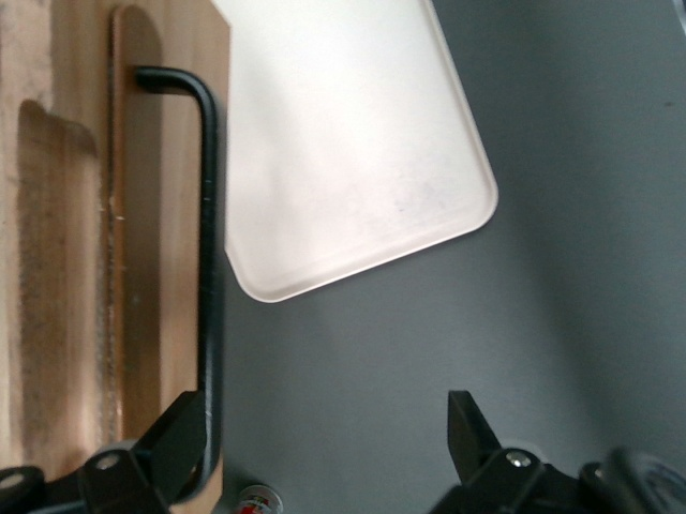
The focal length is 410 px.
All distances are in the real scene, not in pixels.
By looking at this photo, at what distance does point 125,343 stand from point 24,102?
3.38 inches

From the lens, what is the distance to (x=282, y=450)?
45.6 centimetres

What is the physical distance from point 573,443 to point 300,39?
503 mm

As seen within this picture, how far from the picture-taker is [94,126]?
0.141 metres

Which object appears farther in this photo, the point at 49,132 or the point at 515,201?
the point at 515,201

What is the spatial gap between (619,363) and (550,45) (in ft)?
1.063

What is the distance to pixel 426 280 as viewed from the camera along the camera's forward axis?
424 mm

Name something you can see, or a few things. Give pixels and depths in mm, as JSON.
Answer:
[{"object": "handle", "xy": [211, 269], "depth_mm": 160}]

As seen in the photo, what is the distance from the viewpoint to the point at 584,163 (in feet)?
1.314

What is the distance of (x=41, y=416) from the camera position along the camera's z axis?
130 mm

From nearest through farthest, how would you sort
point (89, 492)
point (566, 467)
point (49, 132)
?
1. point (89, 492)
2. point (49, 132)
3. point (566, 467)

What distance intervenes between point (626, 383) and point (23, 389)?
1.617ft

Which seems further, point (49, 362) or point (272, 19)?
point (272, 19)

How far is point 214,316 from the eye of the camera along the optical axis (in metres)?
0.162

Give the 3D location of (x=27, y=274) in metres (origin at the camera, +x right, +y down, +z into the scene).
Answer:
(-0.098, 0.005, 0.125)

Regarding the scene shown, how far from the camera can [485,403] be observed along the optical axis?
0.433 metres

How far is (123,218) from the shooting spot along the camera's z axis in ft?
0.493

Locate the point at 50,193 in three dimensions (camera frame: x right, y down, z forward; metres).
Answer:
(-0.096, -0.021, 0.132)
